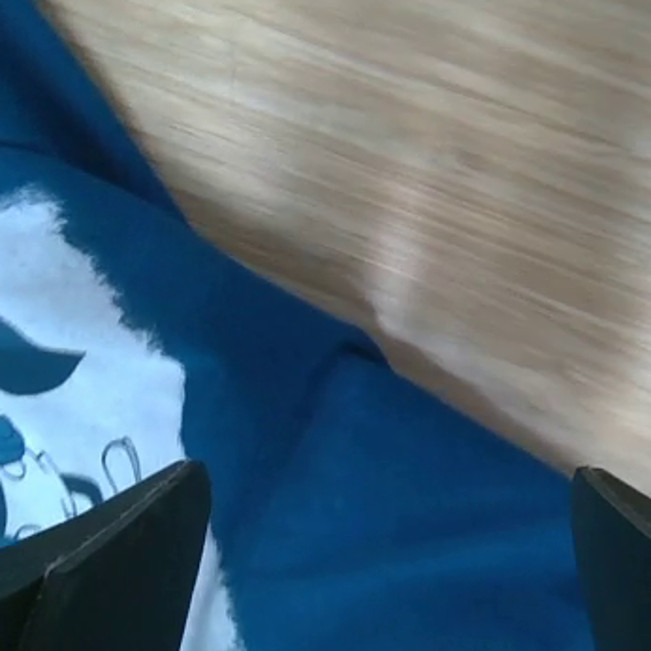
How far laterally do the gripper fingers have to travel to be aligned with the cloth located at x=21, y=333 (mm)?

83 millimetres left

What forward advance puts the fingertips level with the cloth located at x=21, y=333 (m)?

0.035 metres

